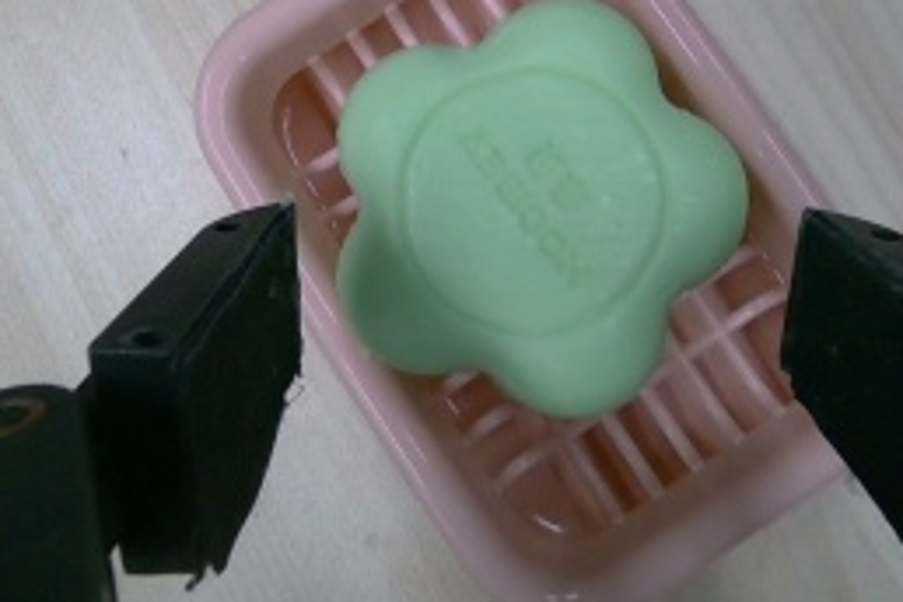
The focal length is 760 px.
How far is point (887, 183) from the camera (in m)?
0.159
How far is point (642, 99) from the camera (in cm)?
11.3
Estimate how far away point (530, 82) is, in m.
0.113
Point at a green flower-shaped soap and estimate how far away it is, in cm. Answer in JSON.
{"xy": [554, 190], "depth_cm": 11.2}
